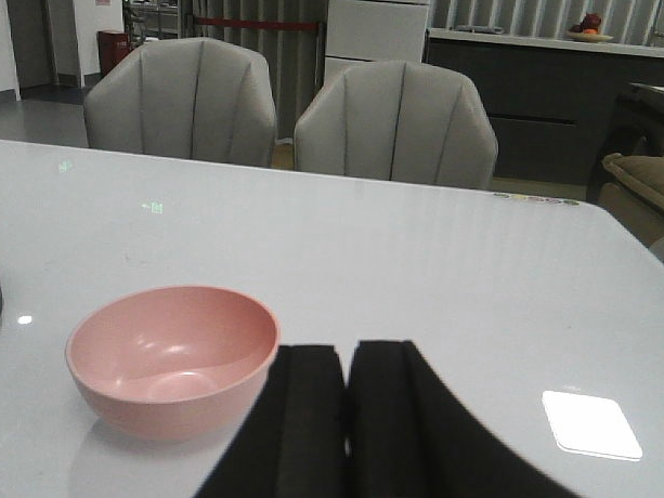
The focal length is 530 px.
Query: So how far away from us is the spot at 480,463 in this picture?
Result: 0.076 meters
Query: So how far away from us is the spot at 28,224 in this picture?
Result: 0.659 meters
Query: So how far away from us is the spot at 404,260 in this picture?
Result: 0.629 meters
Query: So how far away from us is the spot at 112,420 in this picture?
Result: 0.324 meters
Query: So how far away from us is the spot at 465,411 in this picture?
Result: 0.088 meters
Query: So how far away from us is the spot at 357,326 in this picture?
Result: 0.492 meters
